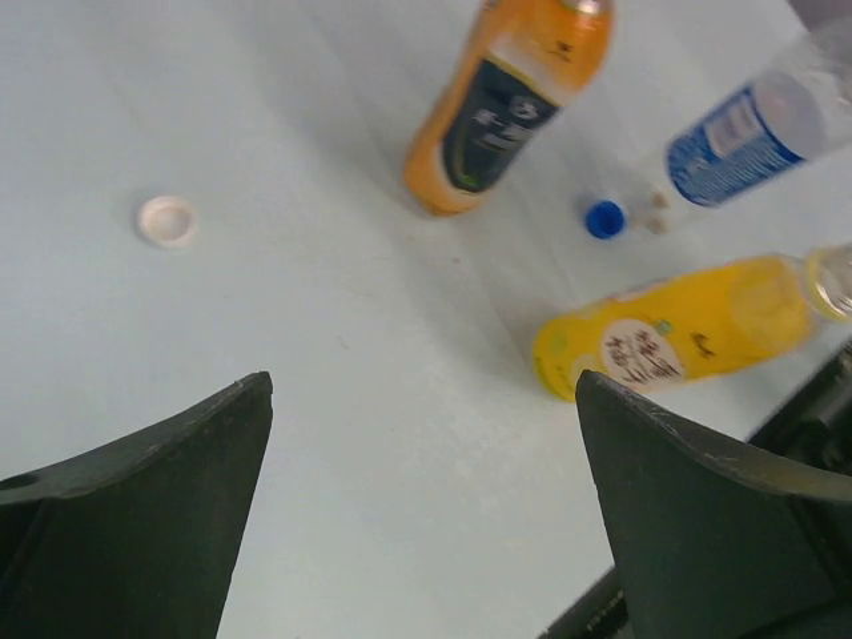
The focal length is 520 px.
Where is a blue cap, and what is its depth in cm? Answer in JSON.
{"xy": [605, 218], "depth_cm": 43.1}
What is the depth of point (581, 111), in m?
0.46
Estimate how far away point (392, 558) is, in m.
0.33
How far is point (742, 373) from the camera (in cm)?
44.7
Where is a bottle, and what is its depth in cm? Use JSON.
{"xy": [720, 320], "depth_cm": 23.7}
